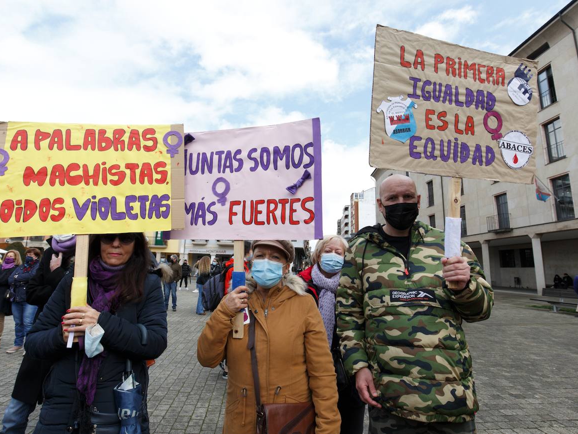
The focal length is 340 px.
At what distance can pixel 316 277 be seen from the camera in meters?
3.02

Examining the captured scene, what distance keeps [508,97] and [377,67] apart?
1.01 meters

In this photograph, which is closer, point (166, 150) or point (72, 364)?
point (72, 364)

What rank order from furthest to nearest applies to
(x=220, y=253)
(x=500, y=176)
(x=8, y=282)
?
(x=220, y=253) > (x=8, y=282) > (x=500, y=176)

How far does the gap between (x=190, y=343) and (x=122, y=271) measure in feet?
20.0

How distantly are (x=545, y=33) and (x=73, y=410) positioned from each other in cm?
2868

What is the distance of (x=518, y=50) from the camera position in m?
23.6

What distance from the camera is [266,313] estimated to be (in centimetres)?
214

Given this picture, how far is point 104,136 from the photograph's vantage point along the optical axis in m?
2.33

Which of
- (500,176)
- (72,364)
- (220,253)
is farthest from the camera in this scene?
(220,253)

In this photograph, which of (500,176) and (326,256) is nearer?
(500,176)

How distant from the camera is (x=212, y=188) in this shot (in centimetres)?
256

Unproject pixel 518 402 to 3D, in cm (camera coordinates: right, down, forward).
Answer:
(304, 246, 467)

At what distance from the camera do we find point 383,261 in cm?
213

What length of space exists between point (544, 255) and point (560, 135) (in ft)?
32.4

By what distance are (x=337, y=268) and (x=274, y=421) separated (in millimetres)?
1409

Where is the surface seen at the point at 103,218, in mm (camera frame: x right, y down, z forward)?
(-1210, 9, 2120)

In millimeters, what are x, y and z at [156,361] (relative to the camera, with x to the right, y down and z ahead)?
(-2430, 2646, 6030)

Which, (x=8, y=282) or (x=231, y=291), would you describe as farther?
(x=8, y=282)

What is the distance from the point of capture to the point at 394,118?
7.42ft

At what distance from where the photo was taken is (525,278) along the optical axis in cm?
2825

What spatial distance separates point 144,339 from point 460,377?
69.4 inches

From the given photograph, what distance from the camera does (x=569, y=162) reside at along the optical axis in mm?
20507
